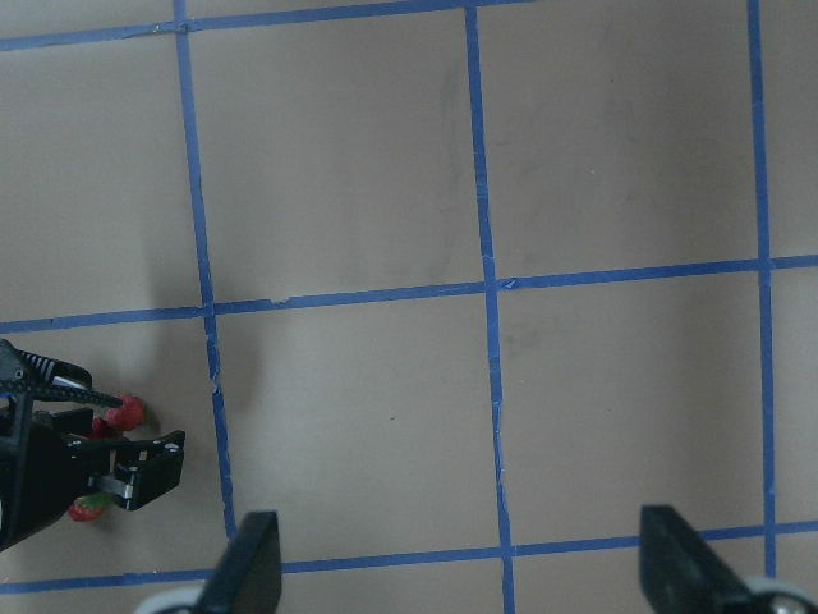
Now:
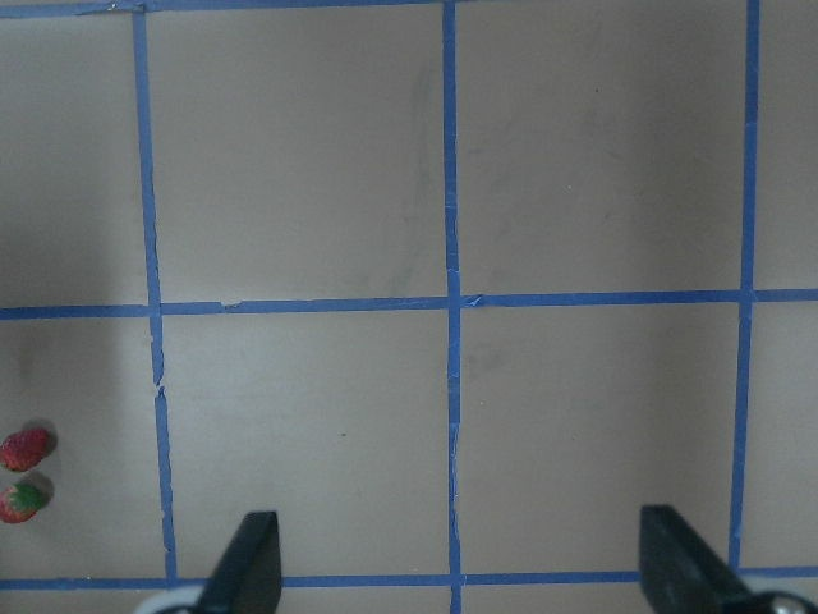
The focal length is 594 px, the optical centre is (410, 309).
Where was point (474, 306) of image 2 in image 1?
[510, 289]
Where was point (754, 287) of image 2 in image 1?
[771, 255]
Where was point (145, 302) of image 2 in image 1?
[199, 304]
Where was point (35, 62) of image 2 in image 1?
[86, 84]
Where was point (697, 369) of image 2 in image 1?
[722, 336]
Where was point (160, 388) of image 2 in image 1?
[217, 385]
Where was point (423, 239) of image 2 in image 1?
[458, 229]
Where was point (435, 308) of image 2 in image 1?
[473, 293]
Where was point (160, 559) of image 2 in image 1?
[223, 549]
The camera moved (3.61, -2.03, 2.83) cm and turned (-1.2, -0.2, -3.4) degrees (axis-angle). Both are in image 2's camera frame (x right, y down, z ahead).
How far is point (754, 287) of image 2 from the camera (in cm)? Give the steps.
Match in image 1: (771, 255)
Lens distortion: small
Without the rotation = (771, 255) rotated by (1.2, 0.2, 3.4) degrees = (777, 264)
Shift in x = 777 - 754 = 23 px
Pixels from centre = 777 - 410 = 367 px
Depth = (focal length × move right - pixels from centre × move ahead) / shift = (594 × 3.61 - 367 × 2.83) / 23 = (2144.34 - 1038.61) / 23 = 1105.73 / 23 = 48.1 cm
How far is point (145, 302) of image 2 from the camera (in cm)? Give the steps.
Match in image 1: (199, 304)
Lens distortion: small
Without the rotation = (199, 304) rotated by (1.2, 0.2, 3.4) degrees = (202, 279)
Shift in x = 202 - 145 = 57 px
Pixels from centre = 202 - 410 = -208 px
Depth = (focal length × move right - pixels from centre × move ahead) / shift = (594 × 3.61 - (-208) × 2.83) / 57 = (2144.34 - (-588.64)) / 57 = 2732.98 / 57 = 47.9 cm
